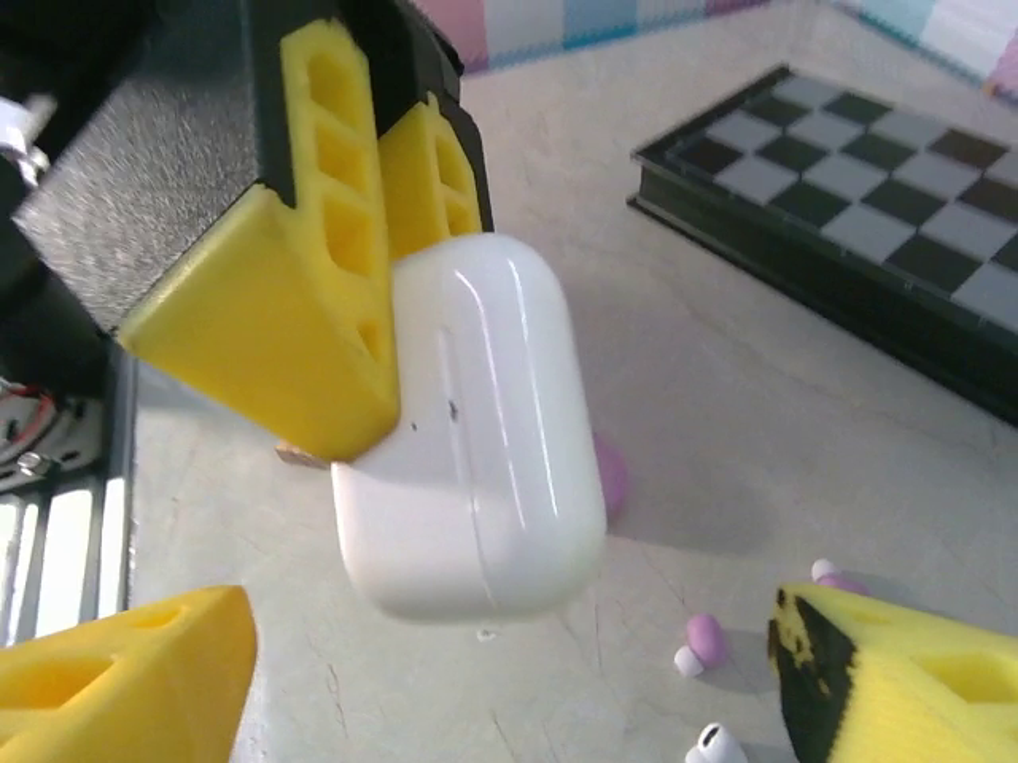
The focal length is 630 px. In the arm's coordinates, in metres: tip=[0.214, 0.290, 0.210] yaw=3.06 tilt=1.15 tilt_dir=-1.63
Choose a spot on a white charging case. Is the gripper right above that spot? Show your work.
White charging case: pixel (471, 512)
Going straight down, the gripper lands at: (511, 619)
Offset right in the picture ~ -0.005 m
Offset up in the picture ~ 0.010 m
Picture right, in the arm's axes = (cos(yaw), sin(yaw)) = (cos(3.06), sin(3.06)) = (-0.997, 0.082)
Picture up, in the arm's axes = (-sin(yaw), cos(yaw)) = (-0.082, -0.997)
Move = offset right * picture right + offset up * picture up = -0.005 * (-0.997, 0.082) + 0.010 * (-0.082, -0.997) = (0.004, -0.010) m
Goal = tip + move = (0.214, 0.290) + (0.004, -0.010) = (0.218, 0.280) m
Distance to move = sqrt(0.004**2 + (-0.010)**2) = 0.011 m
Lined up (within 0.02 m)? 0.011 < 0.02, so yes
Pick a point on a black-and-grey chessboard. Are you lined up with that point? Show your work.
Black-and-grey chessboard: pixel (875, 210)
Going straight down, the gripper lands at: (511, 619)
Offset right in the picture ~ 0.223 m
Offset up in the picture ~ 0.294 m
Picture right, in the arm's axes = (cos(yaw), sin(yaw)) = (cos(3.06), sin(3.06)) = (-0.997, 0.082)
Picture up, in the arm's axes = (-sin(yaw), cos(yaw)) = (-0.082, -0.997)
Move = offset right * picture right + offset up * picture up = 0.223 * (-0.997, 0.082) + 0.294 * (-0.082, -0.997) = (-0.246, -0.275) m
Goal = tip + move = (0.214, 0.290) + (-0.246, -0.275) = (-0.032, 0.015) m
Distance to move = sqrt((-0.246)**2 + (-0.275)**2) = 0.369 m
Lined up (within 0.02 m)? 0.369 >= 0.02, so no
